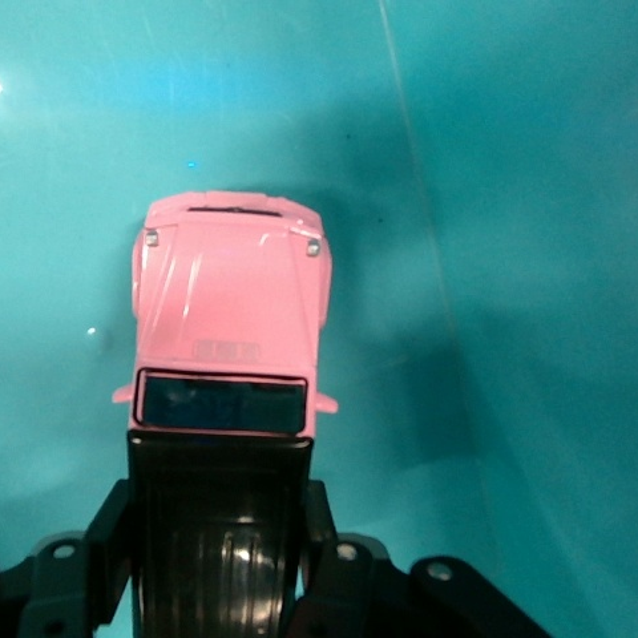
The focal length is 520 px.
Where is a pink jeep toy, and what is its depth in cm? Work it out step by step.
Position in the image: (230, 266)
Edge pixels: (224, 432), (234, 193)
Apparent span = sqrt((234 - 224)**2 + (432 - 193)**2) = 239 px
Real span ~ 6.0 cm
Distance from the camera = focal length * real span / apparent span = 520 * 6.0 / 239 = 13.1 cm
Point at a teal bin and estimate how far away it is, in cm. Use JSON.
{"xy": [481, 149], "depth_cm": 12.7}
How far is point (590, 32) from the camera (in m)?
0.087
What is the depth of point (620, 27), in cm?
8.2
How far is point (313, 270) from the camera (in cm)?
12.5
